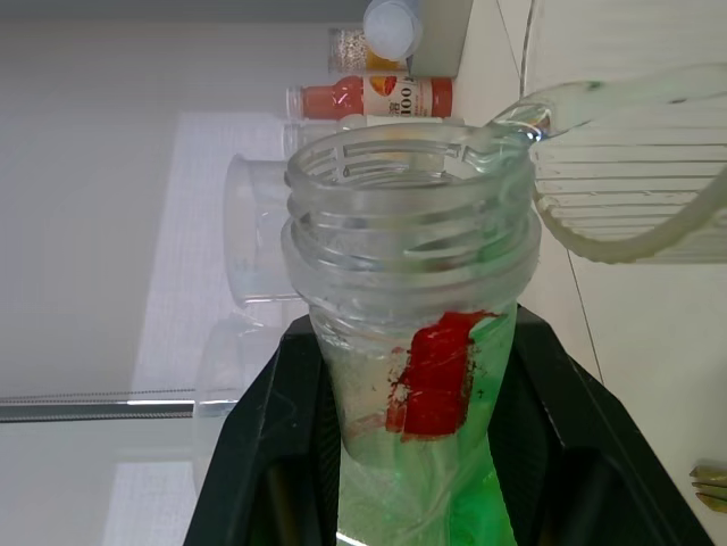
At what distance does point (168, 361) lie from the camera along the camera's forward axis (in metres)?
0.670

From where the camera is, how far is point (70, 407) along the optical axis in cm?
64.5

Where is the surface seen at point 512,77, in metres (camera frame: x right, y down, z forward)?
(0.112, -0.146, 0.334)

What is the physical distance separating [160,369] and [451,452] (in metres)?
0.687

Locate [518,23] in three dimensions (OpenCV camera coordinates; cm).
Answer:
(11.2, -18.0, 32.0)

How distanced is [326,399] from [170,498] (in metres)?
0.667

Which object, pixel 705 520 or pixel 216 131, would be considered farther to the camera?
pixel 216 131

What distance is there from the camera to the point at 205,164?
29.89 inches

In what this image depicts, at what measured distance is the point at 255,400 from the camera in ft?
0.207

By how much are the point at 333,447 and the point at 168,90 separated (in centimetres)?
87.0

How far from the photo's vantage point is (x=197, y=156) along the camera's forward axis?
762 mm

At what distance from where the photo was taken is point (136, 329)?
68.0 centimetres

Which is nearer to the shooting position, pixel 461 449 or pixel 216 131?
pixel 461 449

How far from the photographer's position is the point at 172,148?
0.764 meters

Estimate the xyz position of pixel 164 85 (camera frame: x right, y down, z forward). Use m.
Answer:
(-0.354, -0.331, 0.788)

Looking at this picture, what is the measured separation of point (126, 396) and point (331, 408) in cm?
70.0

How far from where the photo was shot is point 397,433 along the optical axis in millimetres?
65

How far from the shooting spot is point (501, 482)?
0.232 feet

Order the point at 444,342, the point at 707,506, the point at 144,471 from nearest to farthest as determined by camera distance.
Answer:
the point at 444,342, the point at 707,506, the point at 144,471

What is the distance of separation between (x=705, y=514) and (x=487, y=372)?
160mm

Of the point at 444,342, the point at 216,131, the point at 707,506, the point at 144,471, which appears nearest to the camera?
the point at 444,342

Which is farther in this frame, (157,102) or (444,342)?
(157,102)

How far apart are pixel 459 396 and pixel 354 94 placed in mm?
517
